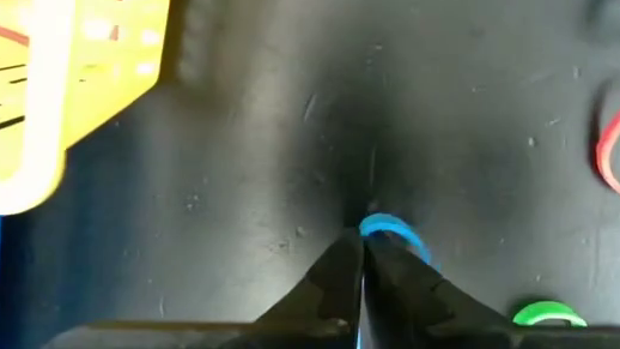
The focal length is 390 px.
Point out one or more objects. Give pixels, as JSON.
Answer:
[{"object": "blue rubber band", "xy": [394, 234]}]

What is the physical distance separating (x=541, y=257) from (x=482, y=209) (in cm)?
2.5

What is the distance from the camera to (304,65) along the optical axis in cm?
10.5

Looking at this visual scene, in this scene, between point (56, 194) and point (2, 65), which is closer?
point (2, 65)

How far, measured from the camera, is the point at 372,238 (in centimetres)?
9.9

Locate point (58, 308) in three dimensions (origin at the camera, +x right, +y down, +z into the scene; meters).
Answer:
(-0.083, 0.044, 0.130)

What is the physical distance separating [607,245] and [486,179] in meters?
0.04

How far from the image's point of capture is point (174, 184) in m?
0.12

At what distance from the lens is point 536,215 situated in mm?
110

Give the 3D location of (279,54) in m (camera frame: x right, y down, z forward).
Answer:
(-0.008, -0.032, 0.105)

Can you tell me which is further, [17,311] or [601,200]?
[17,311]

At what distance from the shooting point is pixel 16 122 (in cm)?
6.8

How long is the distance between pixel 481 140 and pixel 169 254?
0.326ft

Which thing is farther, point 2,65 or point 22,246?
point 22,246

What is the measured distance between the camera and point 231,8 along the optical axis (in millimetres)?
103

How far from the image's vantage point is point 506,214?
111mm

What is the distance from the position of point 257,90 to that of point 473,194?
0.07 m

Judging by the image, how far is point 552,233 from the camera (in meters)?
0.11
